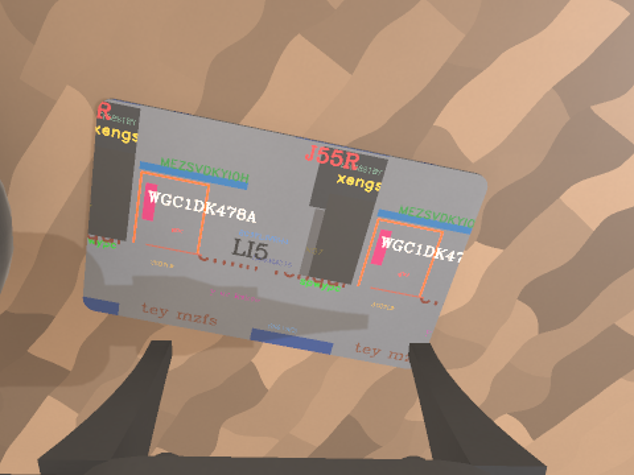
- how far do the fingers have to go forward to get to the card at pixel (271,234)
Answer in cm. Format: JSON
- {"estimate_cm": 1}
